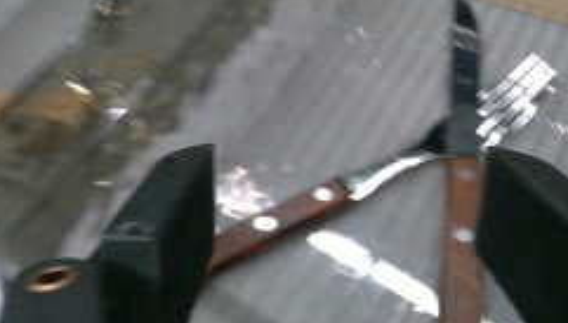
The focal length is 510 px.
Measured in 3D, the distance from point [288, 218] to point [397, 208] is 5 centimeters.
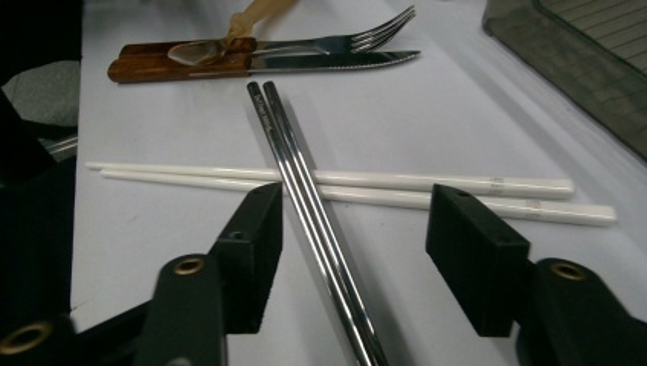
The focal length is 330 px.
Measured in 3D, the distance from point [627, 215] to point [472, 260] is 11 centimeters.
